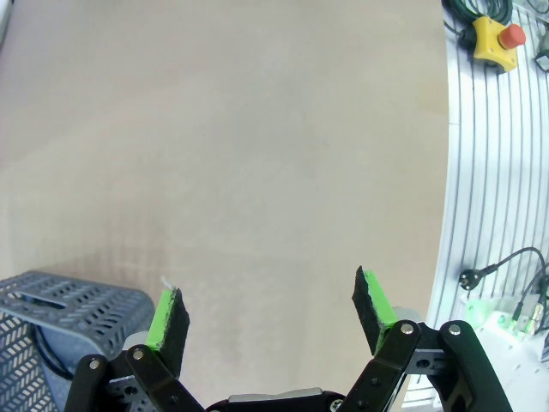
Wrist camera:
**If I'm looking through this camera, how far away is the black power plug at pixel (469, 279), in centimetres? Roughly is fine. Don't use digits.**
Forty-two centimetres

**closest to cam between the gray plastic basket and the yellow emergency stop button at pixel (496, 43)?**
The gray plastic basket

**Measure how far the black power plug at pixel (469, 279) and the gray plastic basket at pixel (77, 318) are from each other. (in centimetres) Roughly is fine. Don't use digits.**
Fifty-two centimetres

